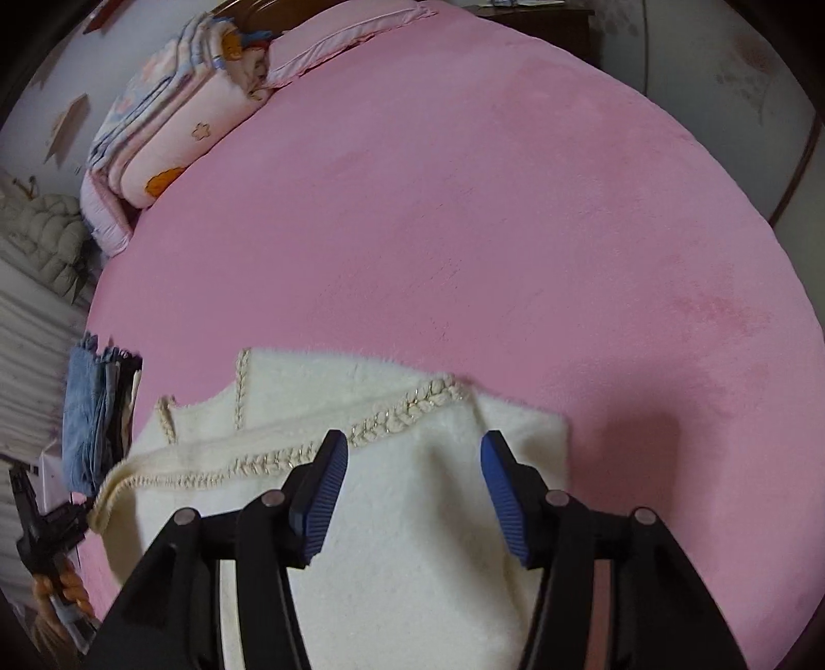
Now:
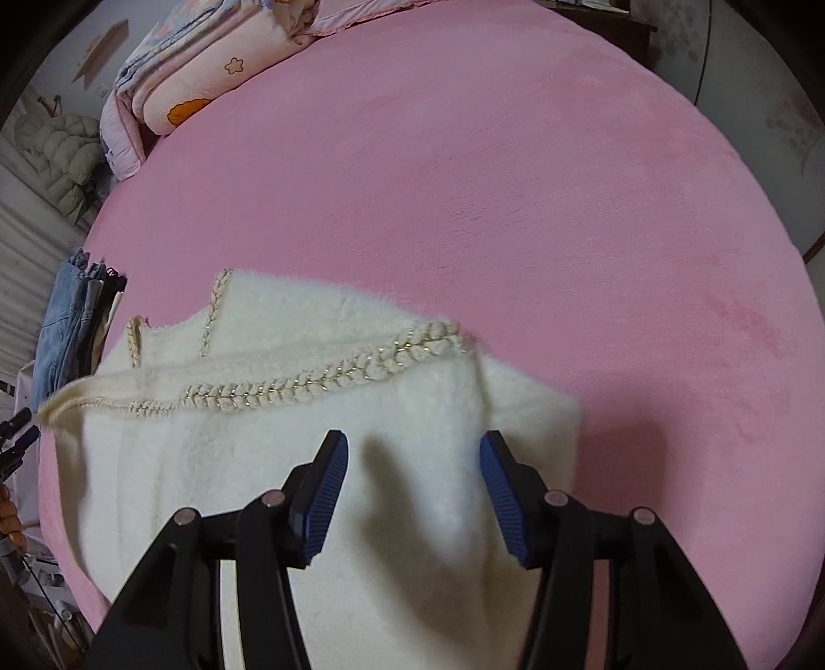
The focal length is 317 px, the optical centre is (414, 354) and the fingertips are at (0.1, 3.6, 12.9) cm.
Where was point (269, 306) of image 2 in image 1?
[292, 379]
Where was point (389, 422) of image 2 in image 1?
[412, 464]
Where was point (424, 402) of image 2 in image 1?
[436, 445]
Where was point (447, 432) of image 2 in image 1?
[459, 464]
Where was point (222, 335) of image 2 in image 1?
[254, 408]
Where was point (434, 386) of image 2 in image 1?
[443, 430]
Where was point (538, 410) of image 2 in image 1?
[530, 434]
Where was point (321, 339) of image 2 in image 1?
[344, 403]
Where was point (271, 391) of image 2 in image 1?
[310, 453]
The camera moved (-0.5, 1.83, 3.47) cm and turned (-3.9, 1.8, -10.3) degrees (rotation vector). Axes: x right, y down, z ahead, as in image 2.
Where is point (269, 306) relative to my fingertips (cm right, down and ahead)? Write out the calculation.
Same point in image 1: (292, 379)
Lens distortion: too large to triangulate
Depth ≈ 19.9 cm
Right of the camera ≈ -9.9 cm
Down from the camera ≈ -3.3 cm
Offset = (right, down, depth) − fingertips = (-9.9, -3.3, 19.9) − (0.1, 3.6, 12.9) = (-10.0, -6.9, 7.0) cm
Between the fingers? no
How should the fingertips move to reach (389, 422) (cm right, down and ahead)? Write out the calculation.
Same point in image 1: (412, 464)
Lens distortion: too large to triangulate
Depth ≈ 15.3 cm
Right of the camera = (x − centre x) × depth / focal length = (389 − 414) × 15.3 / 317 = -1.2 cm
Down from the camera = (y − centre y) × depth / focal length = (422 − 354) × 15.3 / 317 = 3.3 cm
Offset = (right, down, depth) − fingertips = (-1.2, 3.3, 15.3) − (0.1, 3.6, 12.9) = (-1.3, -0.3, 2.4) cm
Between the fingers? no
